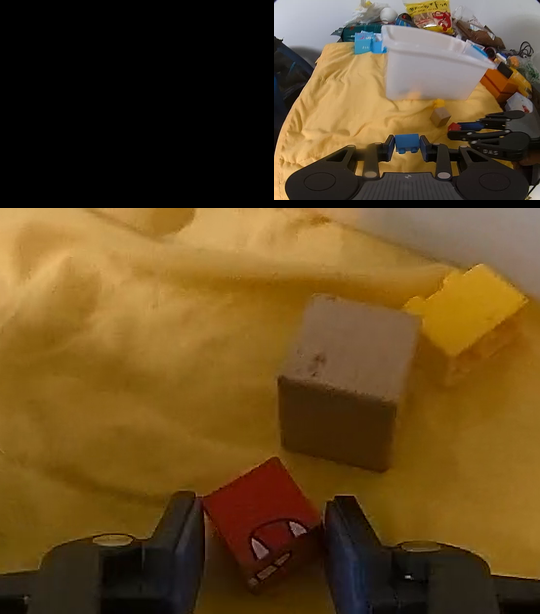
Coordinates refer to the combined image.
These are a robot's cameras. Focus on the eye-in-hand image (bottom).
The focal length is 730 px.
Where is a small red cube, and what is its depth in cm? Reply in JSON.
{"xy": [263, 534], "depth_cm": 14.2}
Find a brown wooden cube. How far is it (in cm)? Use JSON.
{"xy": [348, 382], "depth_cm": 15.8}
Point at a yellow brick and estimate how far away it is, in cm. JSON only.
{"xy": [467, 322], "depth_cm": 18.3}
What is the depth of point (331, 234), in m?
0.225
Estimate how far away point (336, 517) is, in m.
0.124
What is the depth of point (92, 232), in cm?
21.4
